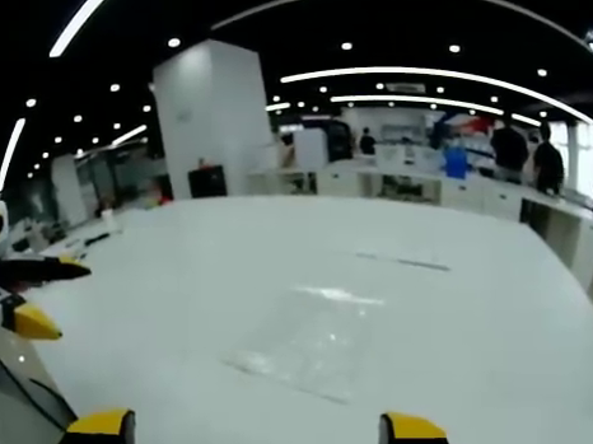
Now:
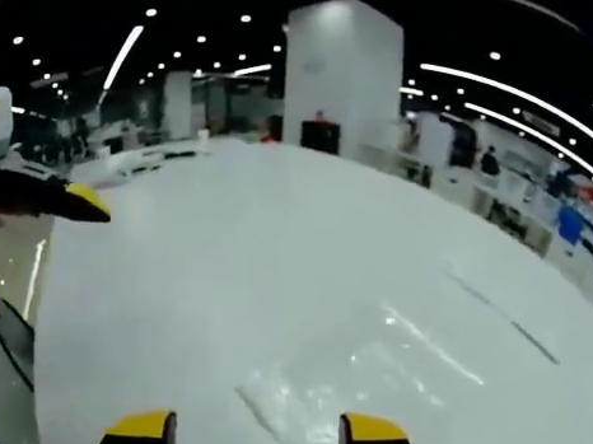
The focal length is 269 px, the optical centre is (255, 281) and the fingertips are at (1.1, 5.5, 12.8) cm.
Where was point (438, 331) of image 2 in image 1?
[355, 289]
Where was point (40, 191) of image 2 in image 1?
[41, 269]
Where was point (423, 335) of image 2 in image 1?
[343, 295]
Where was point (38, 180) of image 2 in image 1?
[38, 261]
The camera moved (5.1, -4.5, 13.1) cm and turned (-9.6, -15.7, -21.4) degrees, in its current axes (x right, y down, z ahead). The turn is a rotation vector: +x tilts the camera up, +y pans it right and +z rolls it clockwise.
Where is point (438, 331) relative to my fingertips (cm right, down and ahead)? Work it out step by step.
Match in image 1: (355, 289)
Lens distortion: too large to triangulate
Depth by eye ≈ 26.9 cm
Right of the camera ≈ 22.3 cm
Down from the camera ≈ 6.1 cm
Offset = (right, down, depth) - fingertips = (22.3, 6.1, 26.9) - (1.1, 5.5, 12.8) = (21.2, 0.6, 14.1) cm
Between the fingers? no
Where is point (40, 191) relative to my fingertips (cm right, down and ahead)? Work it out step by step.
Match in image 1: (41, 269)
Lens distortion: too large to triangulate
Depth by eye ≈ 17.3 cm
Right of the camera ≈ -19.3 cm
Down from the camera ≈ -8.1 cm
Offset = (right, down, depth) - fingertips = (-19.3, -8.1, 17.3) - (1.1, 5.5, 12.8) = (-20.4, -13.6, 4.5) cm
Between the fingers? no
